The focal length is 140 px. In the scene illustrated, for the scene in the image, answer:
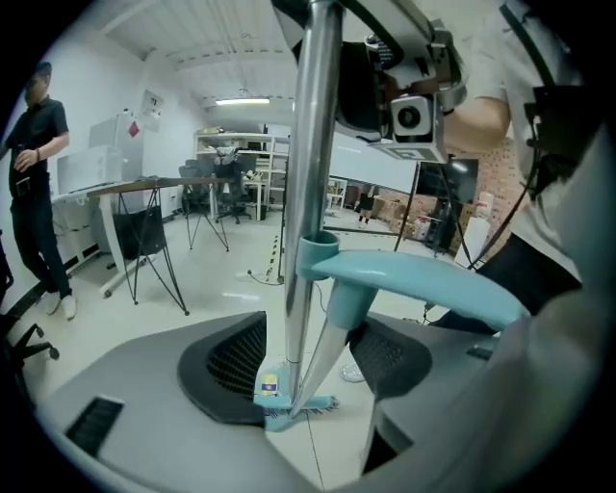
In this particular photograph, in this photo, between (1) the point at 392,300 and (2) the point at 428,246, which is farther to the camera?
(2) the point at 428,246

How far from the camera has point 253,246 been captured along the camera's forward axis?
158.8 cm

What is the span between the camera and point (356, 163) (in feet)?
3.549

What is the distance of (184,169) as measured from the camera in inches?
77.73

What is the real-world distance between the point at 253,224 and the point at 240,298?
68.06 inches

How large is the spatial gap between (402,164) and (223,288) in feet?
6.060

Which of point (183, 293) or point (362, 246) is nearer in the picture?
point (183, 293)

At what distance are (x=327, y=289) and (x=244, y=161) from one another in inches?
120.95

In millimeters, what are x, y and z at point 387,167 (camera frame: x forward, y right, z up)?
(1131, 692, 692)

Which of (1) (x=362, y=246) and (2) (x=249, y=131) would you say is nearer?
(1) (x=362, y=246)

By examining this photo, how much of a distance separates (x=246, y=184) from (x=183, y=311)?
7.723 ft

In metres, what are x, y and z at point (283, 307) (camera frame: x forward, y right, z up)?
(0.854, -0.168, -0.399)

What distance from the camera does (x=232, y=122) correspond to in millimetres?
3121

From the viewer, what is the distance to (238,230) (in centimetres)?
201.4

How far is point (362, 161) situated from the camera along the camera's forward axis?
108.3 centimetres

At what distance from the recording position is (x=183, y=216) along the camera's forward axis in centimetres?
239.2

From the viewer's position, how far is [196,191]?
2353mm
